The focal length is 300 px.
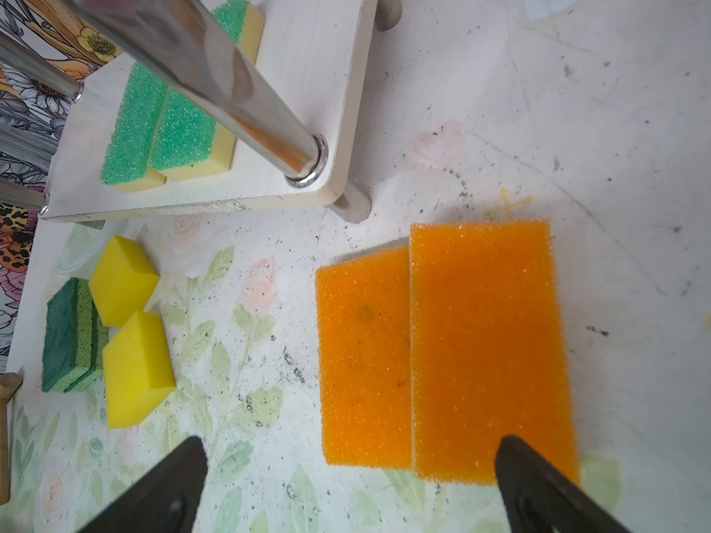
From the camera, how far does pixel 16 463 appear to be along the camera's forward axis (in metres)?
0.43

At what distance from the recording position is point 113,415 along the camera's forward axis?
0.29 metres

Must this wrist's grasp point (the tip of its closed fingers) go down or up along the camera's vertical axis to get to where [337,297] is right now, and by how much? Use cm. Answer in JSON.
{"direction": "up", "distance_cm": 3.5}

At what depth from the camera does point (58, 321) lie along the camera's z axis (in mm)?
361

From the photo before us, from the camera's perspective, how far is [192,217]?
0.34 m

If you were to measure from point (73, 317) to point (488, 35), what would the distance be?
494mm

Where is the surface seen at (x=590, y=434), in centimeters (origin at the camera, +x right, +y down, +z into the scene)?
(10.9, 7.3, 13.6)

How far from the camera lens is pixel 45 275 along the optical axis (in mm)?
537

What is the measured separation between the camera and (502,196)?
18.1 cm

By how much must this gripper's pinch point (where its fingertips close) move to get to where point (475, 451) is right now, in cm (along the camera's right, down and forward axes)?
(5.5, 2.2, 3.7)

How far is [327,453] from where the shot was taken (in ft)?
0.56

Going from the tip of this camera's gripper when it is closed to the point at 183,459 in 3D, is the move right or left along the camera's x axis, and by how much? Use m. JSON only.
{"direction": "left", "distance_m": 0.045}

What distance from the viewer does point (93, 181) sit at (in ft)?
1.09

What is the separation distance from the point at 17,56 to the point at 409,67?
0.50 metres

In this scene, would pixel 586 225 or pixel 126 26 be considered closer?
pixel 126 26

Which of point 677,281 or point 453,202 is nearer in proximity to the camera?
point 677,281

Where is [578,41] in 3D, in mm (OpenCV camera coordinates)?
(129, -122, 181)

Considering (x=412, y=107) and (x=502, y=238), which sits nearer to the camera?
(x=502, y=238)

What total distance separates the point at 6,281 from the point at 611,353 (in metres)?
0.97

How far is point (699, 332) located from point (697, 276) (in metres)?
0.02

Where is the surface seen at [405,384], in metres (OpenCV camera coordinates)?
(0.027, 0.061, 0.161)

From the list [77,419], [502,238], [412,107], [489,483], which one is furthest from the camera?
[77,419]

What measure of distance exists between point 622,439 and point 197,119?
0.946ft

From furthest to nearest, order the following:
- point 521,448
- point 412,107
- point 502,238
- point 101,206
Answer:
1. point 101,206
2. point 412,107
3. point 502,238
4. point 521,448

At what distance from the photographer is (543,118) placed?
0.591ft

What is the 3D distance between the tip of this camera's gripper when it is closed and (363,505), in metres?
0.12

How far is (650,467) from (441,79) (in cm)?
23.5
